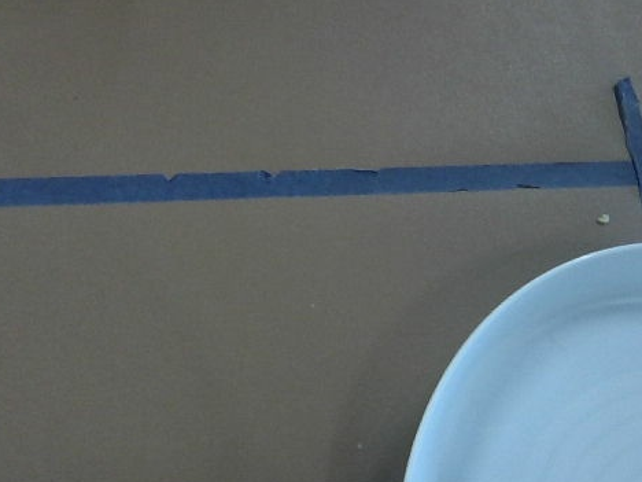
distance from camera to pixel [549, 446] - 18.3 centimeters
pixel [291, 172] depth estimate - 21.6 centimeters
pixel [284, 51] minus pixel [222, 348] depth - 4.2 centimeters
